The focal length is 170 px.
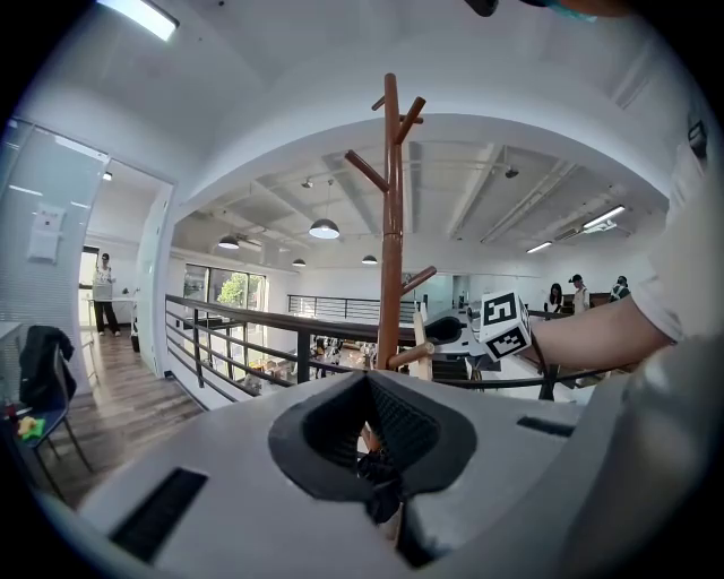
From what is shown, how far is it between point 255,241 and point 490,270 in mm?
7771

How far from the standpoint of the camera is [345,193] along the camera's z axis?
3701 mm

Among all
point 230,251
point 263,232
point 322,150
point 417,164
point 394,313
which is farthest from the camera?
point 263,232

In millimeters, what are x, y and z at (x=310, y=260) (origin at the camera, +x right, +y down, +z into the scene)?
(-2097, -1037, 6570)

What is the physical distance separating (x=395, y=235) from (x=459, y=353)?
8.69 inches

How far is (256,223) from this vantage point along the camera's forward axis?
4.691 meters

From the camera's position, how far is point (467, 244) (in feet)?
17.443

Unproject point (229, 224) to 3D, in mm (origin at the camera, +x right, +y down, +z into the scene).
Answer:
(-4198, -1951, 4369)

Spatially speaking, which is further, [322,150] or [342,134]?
[322,150]

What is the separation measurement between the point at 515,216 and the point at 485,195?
1.132m

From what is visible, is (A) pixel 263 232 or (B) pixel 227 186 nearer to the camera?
(B) pixel 227 186

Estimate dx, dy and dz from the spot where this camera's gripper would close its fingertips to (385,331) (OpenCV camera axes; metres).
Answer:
(0.025, 0.015, 0.143)

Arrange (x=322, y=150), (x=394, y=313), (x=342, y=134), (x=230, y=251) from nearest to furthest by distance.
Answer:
(x=394, y=313)
(x=342, y=134)
(x=322, y=150)
(x=230, y=251)

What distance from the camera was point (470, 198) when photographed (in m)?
3.318

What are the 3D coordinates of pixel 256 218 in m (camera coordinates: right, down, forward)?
(-3.338, -2.121, 4.619)

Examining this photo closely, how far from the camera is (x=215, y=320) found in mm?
4790

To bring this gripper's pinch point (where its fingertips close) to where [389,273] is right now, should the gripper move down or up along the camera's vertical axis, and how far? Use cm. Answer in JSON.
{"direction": "up", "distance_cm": 7.4}

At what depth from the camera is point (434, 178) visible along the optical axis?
10.375 feet

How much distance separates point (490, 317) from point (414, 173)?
3.876m

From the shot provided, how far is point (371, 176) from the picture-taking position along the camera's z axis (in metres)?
0.252

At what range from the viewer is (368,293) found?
20.379ft

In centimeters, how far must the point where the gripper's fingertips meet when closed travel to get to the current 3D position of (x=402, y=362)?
13.1

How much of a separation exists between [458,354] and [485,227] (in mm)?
6185

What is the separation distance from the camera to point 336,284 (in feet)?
21.211

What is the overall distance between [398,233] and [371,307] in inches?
239.37

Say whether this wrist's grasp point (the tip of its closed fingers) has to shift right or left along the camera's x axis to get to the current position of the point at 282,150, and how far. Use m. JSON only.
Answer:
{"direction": "left", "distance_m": 0.616}

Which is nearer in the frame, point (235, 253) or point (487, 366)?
point (487, 366)
